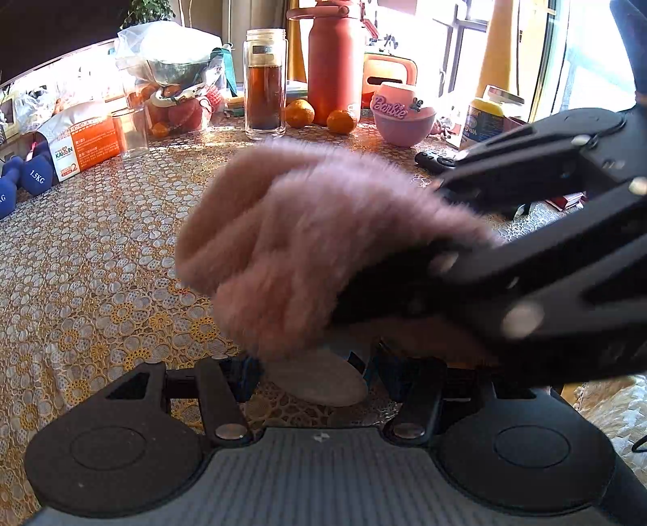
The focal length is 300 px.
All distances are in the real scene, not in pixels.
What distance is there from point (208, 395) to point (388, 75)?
0.69 metres

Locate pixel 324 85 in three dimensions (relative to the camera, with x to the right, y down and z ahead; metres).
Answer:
(0.007, -0.321, 0.456)

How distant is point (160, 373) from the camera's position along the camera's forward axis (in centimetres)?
8.2

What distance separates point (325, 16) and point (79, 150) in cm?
45.0

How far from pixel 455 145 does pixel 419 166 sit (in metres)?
0.17

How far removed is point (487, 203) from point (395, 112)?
14.00 inches

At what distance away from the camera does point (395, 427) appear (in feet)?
0.20

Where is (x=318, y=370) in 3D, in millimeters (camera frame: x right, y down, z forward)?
(-1, 39, 114)

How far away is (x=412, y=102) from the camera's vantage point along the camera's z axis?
36.8 cm

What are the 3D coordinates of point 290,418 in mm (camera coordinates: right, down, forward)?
(-16, 75, 140)

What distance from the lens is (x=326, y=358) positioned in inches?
4.45

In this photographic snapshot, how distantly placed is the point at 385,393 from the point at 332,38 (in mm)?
512

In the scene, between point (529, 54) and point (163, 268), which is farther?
point (529, 54)

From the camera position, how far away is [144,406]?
0.198ft

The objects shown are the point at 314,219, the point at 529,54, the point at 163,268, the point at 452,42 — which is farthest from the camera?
the point at 452,42

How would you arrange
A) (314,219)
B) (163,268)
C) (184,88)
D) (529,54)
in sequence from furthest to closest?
(529,54)
(184,88)
(163,268)
(314,219)

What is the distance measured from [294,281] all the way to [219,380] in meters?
0.04

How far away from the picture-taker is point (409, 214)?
0.07m

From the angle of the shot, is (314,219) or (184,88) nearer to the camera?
(314,219)

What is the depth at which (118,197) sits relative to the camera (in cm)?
29.2

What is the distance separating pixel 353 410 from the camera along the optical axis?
5.73 inches

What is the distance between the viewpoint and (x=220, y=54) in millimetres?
398

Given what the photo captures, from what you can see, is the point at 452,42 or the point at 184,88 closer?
the point at 184,88
